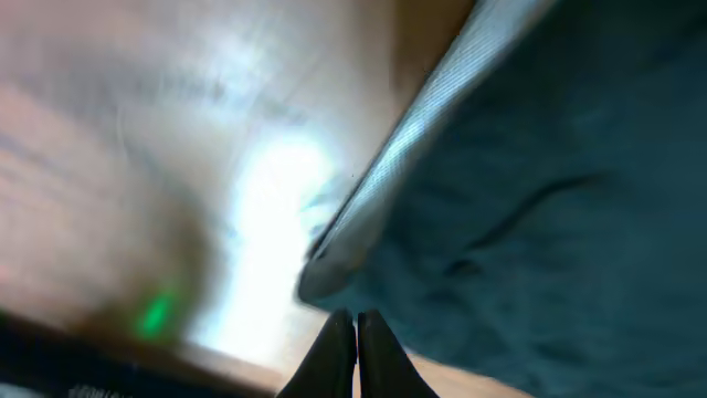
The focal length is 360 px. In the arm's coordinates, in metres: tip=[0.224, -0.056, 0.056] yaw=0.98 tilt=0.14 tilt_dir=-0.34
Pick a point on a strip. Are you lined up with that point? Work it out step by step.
Strip: pixel (387, 178)
Going straight down, the gripper lands at: (348, 191)
Error right in the image ≈ 0.016 m
Error up in the image ≈ 0.007 m
Image right, in the arm's axes = (cos(yaw), sin(yaw)) = (cos(0.98), sin(0.98)) = (0.557, 0.830)
Image up, in the arm's axes = (-sin(yaw), cos(yaw)) = (-0.830, 0.557)
Move = error right × image right + error up × image up = 0.016 × (0.557, 0.830) + 0.007 × (-0.830, 0.557) = (0.003, 0.017) m
Target = tip + move = (0.224, -0.056) + (0.003, 0.017) = (0.227, -0.039) m
Distance to move = √(0.003² + 0.017²) = 0.017 m
Lined up (within 0.02 m)? 0.017 < 0.02, so yes
